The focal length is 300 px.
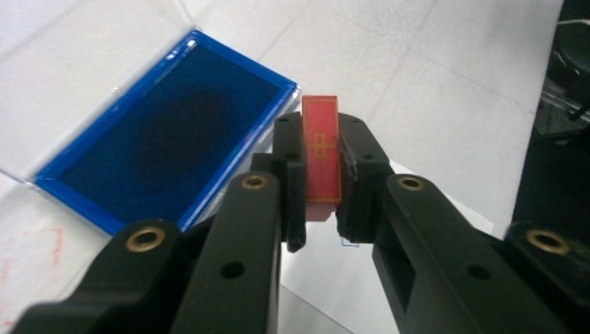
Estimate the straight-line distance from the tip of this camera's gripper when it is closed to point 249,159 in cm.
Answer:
7.8

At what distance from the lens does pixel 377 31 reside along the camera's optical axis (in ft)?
0.813

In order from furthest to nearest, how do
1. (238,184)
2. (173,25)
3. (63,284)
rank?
(173,25) → (63,284) → (238,184)

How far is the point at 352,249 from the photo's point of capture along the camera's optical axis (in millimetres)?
172

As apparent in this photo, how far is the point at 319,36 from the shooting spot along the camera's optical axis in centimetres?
23.7

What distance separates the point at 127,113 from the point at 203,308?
163 mm

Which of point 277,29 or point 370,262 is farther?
point 277,29

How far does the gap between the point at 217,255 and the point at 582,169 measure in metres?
0.308

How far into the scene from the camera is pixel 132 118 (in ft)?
0.573

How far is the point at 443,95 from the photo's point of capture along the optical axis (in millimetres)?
227

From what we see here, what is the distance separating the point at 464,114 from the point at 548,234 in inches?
7.10

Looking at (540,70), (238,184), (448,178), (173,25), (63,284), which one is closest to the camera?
(238,184)

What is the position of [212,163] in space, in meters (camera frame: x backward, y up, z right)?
(-0.168, 0.002, -0.046)

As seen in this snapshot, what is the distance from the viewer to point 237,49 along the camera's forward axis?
0.223m

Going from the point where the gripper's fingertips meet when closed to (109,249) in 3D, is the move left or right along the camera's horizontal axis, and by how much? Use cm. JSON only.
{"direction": "left", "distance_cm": 4.2}

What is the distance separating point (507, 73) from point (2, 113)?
0.361 m

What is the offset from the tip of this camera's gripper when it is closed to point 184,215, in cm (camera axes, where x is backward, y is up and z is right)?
(-4.7, -2.9, -6.1)

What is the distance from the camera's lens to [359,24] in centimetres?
24.9

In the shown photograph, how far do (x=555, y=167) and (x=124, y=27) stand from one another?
346mm

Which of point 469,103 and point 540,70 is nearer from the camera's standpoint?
point 469,103

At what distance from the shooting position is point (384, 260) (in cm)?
8.2

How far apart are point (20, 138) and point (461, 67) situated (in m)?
0.311

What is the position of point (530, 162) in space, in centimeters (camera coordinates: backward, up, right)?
(-23.2, 0.4, 18.2)

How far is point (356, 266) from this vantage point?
0.553ft

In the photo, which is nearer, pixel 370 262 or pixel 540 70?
pixel 370 262

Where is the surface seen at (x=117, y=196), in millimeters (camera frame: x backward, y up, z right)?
(-156, -15, -92)

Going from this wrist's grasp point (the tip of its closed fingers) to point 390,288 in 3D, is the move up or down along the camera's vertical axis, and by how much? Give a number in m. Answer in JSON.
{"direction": "down", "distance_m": 0.036}
